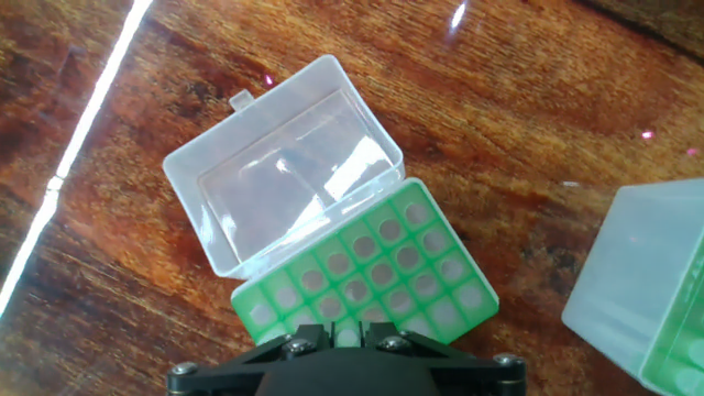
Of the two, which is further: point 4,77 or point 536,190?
point 4,77

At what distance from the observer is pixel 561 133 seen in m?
0.38

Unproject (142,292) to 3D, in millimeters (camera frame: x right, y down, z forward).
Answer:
(-168, 78, 394)

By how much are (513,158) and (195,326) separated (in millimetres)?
278

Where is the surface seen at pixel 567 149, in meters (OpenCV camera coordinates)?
(0.162, -0.034, 0.382)

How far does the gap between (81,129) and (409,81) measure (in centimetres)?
26.8

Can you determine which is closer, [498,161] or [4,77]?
[498,161]

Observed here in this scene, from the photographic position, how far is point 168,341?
38.9cm

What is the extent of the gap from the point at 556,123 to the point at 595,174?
4.8 centimetres

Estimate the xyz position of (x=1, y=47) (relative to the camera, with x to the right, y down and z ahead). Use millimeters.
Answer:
(-294, -121, 413)

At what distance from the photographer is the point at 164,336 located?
38.9 centimetres

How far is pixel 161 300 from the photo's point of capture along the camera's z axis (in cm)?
39.2

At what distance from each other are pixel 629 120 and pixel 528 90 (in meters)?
0.08

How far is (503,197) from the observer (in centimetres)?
38.2

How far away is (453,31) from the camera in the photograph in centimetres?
39.4

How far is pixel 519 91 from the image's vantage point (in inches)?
15.24

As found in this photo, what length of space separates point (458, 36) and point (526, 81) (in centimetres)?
6.4

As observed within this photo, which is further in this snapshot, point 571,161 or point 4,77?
point 4,77

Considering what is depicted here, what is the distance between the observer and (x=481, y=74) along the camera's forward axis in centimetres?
39.0

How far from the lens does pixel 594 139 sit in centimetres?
38.1

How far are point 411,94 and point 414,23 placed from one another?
0.187 feet
